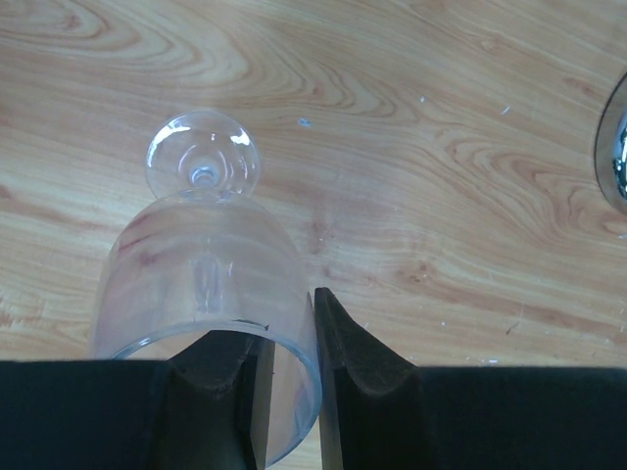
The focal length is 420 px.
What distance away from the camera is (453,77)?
11.43 inches

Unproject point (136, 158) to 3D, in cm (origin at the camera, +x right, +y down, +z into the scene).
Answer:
(-11.4, -5.0, 26.7)

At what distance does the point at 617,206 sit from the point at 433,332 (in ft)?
0.584

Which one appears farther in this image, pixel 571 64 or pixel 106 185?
pixel 571 64

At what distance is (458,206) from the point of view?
32.5 centimetres

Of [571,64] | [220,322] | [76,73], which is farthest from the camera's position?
[571,64]

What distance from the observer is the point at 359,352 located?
86mm

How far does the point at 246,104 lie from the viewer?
0.885 feet

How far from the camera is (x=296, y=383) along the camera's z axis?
0.425 ft

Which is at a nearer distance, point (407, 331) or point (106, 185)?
point (106, 185)

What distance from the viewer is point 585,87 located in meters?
0.312

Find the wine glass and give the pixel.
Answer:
[201, 264]

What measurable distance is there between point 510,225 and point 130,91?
29.2cm

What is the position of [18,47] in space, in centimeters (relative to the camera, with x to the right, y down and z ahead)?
(-17.0, -10.8, 23.4)

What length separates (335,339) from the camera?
0.093m

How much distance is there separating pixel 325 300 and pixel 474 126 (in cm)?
23.4

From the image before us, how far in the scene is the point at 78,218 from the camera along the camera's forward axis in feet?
0.895

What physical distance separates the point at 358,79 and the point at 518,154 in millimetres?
136
